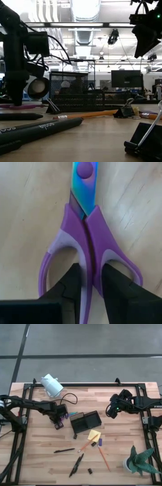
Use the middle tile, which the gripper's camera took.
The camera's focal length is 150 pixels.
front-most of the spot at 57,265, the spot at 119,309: The spot at 119,309
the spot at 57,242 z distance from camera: 4 inches
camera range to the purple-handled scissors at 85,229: 4 inches
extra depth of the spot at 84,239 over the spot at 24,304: 2 inches
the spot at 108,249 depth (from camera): 4 inches
